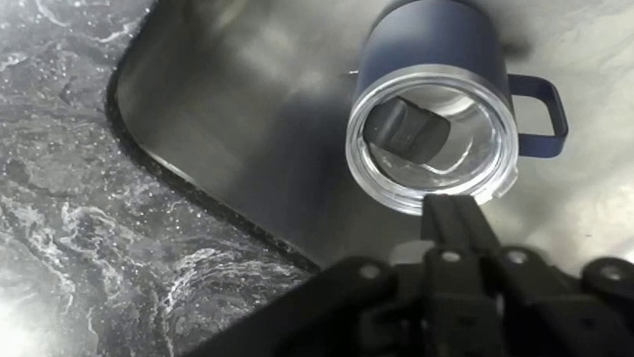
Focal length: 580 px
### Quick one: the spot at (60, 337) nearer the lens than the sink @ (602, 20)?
No

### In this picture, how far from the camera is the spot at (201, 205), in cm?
~30.8 cm

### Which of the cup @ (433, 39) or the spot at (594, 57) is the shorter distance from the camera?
The cup @ (433, 39)

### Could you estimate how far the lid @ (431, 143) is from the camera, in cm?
~30.7 cm

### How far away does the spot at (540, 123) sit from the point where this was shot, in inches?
~15.5 in

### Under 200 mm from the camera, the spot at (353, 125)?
No

